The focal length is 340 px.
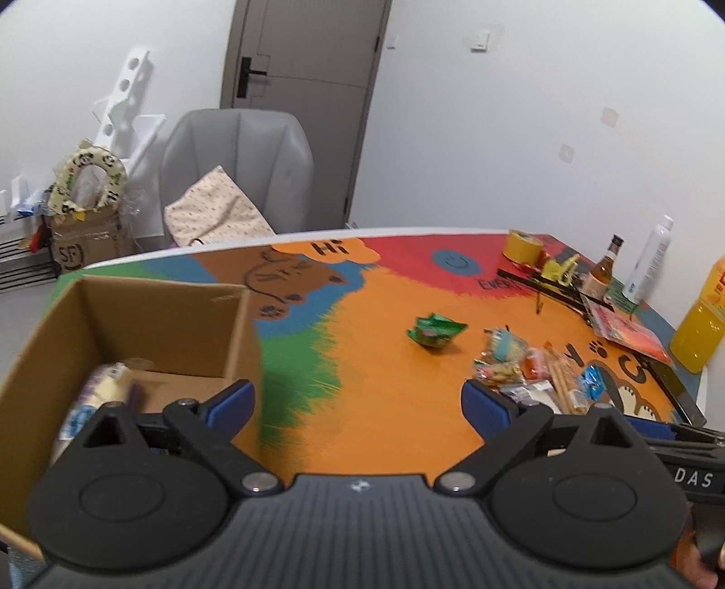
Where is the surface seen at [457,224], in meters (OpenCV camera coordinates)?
(0.410, -0.327, 1.338)

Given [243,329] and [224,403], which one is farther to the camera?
[243,329]

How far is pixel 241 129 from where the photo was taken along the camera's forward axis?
0.91 m

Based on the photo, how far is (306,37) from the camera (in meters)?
1.40

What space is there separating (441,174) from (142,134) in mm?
1443

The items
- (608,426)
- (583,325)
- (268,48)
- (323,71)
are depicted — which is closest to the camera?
(608,426)

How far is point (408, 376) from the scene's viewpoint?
0.33 meters

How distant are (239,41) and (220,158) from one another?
99.4 cm

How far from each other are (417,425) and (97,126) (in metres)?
1.88

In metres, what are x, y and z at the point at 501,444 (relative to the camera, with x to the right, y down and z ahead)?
(0.035, 0.034, 0.073)

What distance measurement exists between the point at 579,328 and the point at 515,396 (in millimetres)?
278

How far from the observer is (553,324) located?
18.45 inches

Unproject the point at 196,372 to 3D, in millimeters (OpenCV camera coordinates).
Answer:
(-142, 60, 269)

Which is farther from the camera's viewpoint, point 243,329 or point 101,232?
point 101,232

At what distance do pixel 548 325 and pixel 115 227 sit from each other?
169.1 cm

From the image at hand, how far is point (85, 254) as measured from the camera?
124.1 cm

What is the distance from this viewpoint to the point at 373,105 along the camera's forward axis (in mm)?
1765

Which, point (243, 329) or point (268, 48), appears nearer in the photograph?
point (243, 329)

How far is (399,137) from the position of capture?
160.7 cm

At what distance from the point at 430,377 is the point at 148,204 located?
6.023 ft

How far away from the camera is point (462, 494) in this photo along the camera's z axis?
2.24 inches

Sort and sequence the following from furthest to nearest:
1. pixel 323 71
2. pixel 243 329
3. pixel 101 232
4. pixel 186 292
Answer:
pixel 323 71, pixel 101 232, pixel 186 292, pixel 243 329

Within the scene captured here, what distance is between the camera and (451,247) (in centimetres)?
62.8
